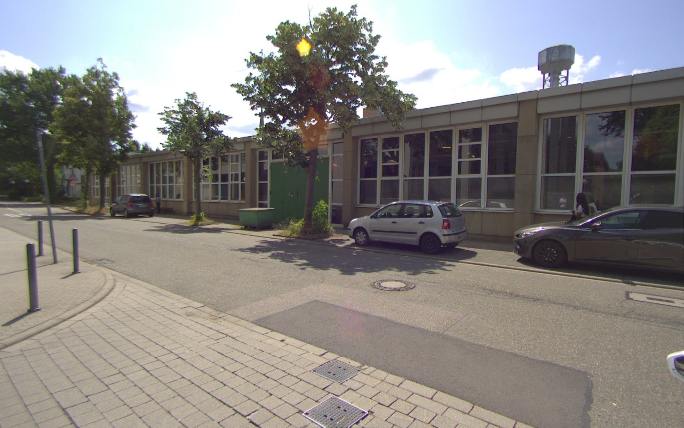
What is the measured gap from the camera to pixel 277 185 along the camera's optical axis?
2025cm

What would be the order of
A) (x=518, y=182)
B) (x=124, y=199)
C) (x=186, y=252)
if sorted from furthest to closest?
(x=124, y=199) → (x=518, y=182) → (x=186, y=252)

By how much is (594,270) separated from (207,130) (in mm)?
18009

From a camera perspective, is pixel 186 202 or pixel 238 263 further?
pixel 186 202

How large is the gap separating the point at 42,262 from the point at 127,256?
159cm

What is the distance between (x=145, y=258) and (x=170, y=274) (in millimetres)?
2229

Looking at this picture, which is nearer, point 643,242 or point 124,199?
point 643,242

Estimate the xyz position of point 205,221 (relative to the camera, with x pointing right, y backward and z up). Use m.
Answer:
(-7.43, -18.65, -0.24)

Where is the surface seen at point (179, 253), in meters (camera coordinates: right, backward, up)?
(-4.34, -9.20, -0.93)

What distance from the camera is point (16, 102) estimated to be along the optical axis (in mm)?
44295

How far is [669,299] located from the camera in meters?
5.63

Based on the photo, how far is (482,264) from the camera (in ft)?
27.9

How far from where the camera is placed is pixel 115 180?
35843mm

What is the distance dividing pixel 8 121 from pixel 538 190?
61.0 meters

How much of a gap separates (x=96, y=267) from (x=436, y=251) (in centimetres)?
817

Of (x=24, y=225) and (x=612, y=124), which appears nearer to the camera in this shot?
(x=612, y=124)

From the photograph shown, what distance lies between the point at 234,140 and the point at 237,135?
1.04 ft

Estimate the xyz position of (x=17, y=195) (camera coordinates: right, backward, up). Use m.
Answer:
(-67.46, -72.37, 4.10)

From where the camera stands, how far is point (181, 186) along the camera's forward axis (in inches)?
1081

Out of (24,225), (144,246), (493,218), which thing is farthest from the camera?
(24,225)

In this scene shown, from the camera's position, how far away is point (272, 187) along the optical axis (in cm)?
2049

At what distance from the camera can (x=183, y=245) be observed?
10.5 metres

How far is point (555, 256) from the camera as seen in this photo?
8.21 meters
